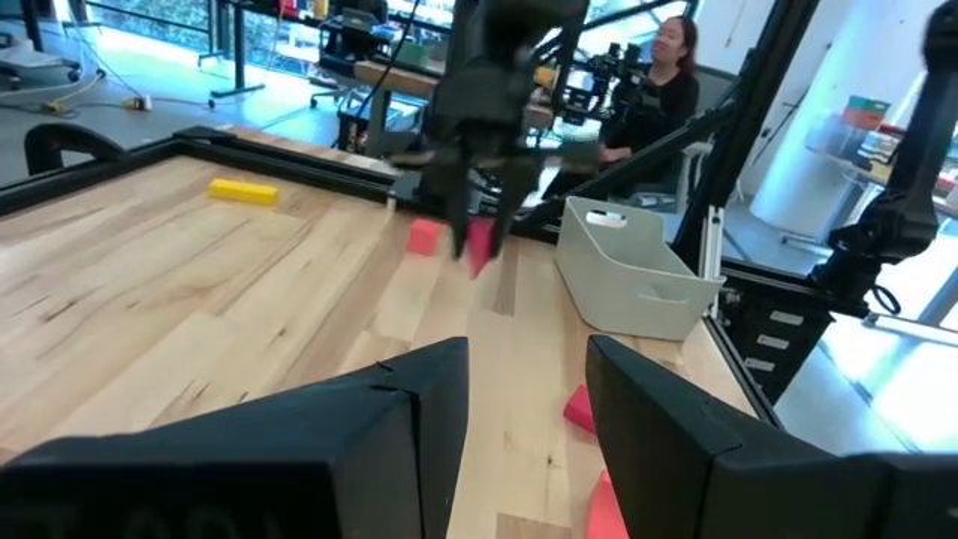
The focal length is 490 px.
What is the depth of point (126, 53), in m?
4.19
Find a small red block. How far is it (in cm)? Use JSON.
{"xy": [600, 515], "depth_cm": 29.9}
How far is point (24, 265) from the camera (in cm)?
40.0
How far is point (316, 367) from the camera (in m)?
0.38
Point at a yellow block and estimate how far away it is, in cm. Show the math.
Pixel: (228, 189)
Edge pixels: (208, 187), (276, 196)
Apparent size = sqrt((276 - 208)**2 + (196 - 187)**2) = 69 px
Actual size ~ 8.0 cm
Depth = focal length * actual size / apparent size = 490 * 8.0 / 69 = 56.8 cm
